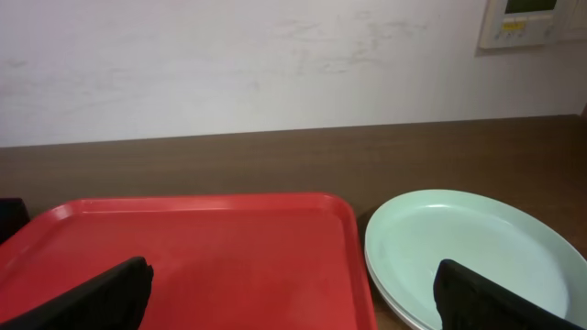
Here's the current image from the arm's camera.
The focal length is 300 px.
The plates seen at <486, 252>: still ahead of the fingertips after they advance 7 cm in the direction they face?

Yes.

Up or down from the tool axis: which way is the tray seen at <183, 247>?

Move the gripper down.

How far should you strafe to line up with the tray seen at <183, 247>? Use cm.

Roughly 12 cm left.

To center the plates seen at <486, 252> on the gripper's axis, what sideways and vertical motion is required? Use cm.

You'd move 19 cm right and 13 cm down.

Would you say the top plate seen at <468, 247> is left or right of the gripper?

Right for the top plate seen at <468, 247>.

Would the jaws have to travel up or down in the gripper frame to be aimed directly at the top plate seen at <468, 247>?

Move down.

